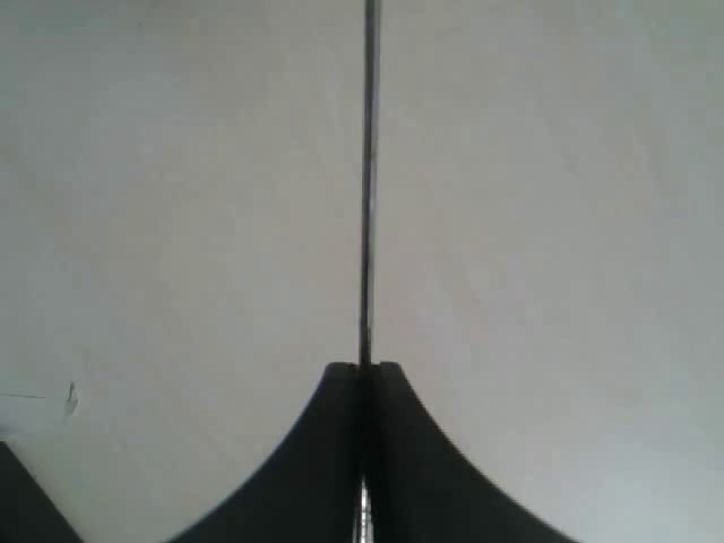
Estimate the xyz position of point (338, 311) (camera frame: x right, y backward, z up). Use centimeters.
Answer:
(-0.9, -22.5, -2.5)

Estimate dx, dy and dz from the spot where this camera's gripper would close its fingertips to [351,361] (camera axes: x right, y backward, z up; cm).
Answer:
(-0.5, -10.9, -1.2)

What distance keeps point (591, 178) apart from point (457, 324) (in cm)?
7.6

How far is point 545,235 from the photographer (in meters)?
0.219

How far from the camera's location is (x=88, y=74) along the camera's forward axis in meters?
0.208

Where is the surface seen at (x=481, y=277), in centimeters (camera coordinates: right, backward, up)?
(4.8, -22.2, -1.1)

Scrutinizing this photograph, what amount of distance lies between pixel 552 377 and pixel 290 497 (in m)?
0.184

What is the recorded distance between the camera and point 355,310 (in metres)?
0.225

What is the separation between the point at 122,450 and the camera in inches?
9.29

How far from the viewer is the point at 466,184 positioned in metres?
0.215

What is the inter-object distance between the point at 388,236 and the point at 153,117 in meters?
0.100

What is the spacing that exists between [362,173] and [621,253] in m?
0.106

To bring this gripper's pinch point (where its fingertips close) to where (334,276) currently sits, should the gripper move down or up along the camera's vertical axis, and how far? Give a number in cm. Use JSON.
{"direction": "up", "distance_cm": 2.3}

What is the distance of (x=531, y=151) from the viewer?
21.3cm

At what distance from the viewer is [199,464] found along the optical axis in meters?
0.237

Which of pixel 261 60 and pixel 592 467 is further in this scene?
pixel 592 467

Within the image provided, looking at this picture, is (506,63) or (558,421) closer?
(506,63)

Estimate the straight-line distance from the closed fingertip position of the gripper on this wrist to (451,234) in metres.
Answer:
0.112

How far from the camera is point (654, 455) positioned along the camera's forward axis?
23.7 cm

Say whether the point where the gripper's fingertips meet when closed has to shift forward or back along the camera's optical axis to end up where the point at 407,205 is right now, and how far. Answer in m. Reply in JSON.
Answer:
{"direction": "forward", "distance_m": 0.097}

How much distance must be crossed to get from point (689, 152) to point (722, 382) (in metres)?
0.096

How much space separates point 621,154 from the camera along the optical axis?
0.213m

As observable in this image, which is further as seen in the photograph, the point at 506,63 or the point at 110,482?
the point at 110,482

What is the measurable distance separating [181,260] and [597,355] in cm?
17.2

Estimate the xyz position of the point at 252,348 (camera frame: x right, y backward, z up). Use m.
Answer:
(-0.044, -0.228, -0.041)
